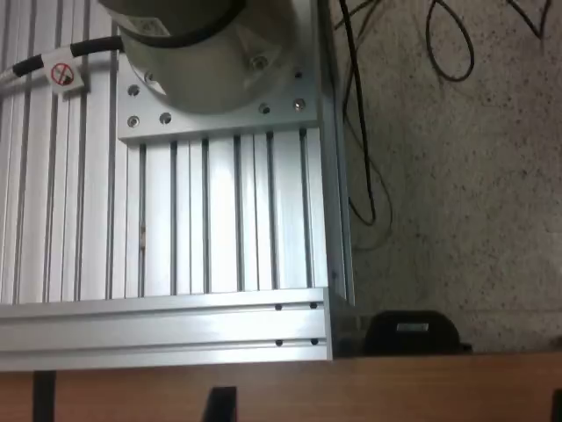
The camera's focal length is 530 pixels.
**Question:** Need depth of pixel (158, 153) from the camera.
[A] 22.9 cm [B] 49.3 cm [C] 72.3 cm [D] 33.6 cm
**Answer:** [B] 49.3 cm

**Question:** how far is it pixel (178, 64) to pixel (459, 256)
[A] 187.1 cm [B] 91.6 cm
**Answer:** [B] 91.6 cm

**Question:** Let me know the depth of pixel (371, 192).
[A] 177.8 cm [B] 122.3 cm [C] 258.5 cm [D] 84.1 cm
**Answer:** [B] 122.3 cm

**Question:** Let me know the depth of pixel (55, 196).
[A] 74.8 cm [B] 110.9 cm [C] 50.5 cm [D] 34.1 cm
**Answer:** [C] 50.5 cm

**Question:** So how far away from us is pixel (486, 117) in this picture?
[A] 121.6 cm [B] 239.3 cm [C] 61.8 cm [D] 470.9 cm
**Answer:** [A] 121.6 cm

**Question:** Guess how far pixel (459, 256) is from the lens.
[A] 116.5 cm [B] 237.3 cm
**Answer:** [A] 116.5 cm

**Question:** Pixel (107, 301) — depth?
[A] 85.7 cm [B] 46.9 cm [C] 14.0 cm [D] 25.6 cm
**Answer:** [B] 46.9 cm

